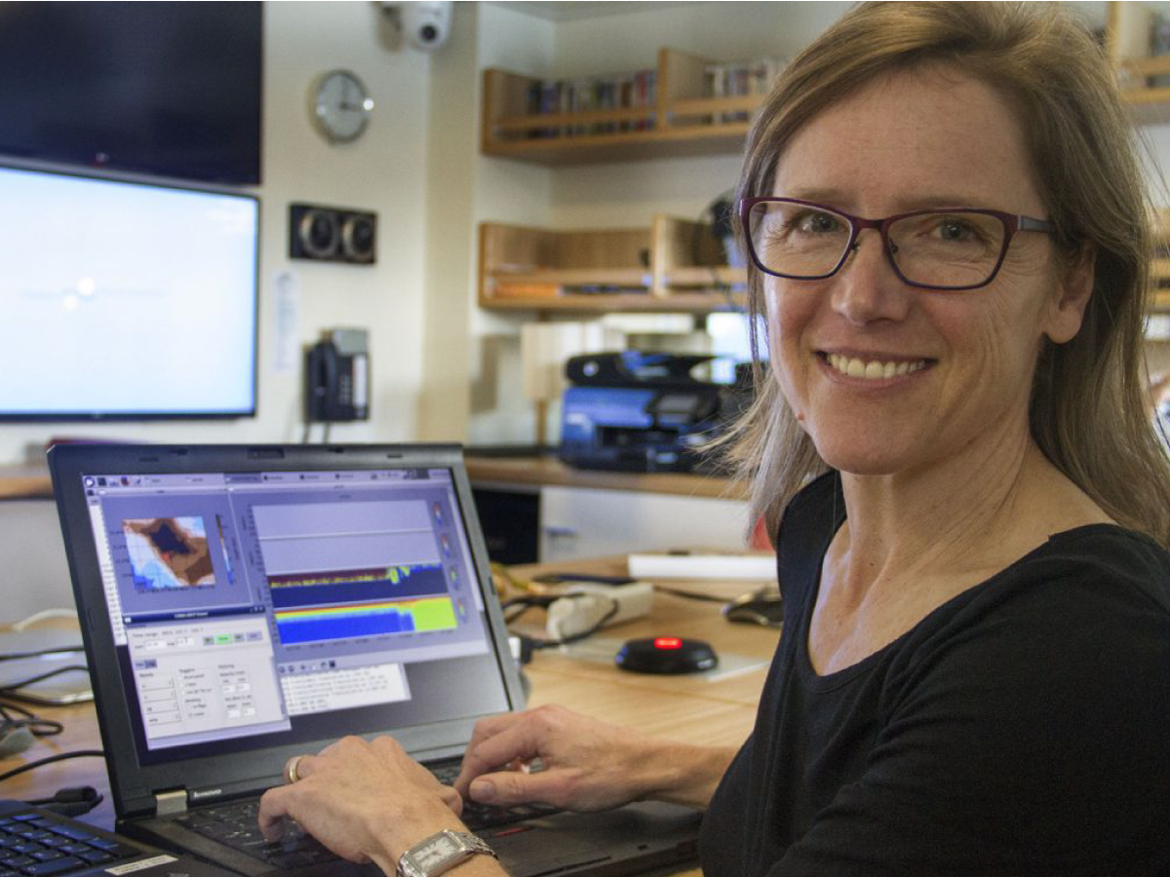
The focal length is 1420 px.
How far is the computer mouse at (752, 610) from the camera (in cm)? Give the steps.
Endpoints: (723, 609), (782, 609)
True size ≈ 9.1 cm
Size in the image = 782 - 723 = 59 px
Depth = focal length * true size / size in the image = 1420 * 9.1 / 59 = 219.0 cm
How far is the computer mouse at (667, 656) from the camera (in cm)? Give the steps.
Endpoints: (616, 656), (718, 656)
True size ≈ 13.2 cm
Size in the image = 718 - 616 = 102 px
Depth = focal length * true size / size in the image = 1420 * 13.2 / 102 = 183.8 cm
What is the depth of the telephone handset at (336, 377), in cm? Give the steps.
Endpoints: (336, 328), (336, 423)
True size ≈ 32.6 cm
Size in the image = 423 - 328 = 95 px
Depth = focal length * true size / size in the image = 1420 * 32.6 / 95 = 487.3 cm
